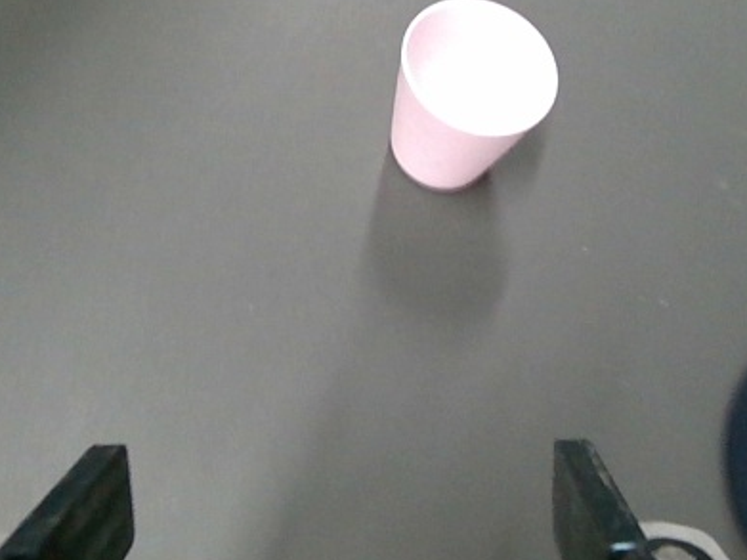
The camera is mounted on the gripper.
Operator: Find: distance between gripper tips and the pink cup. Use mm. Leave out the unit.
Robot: 260
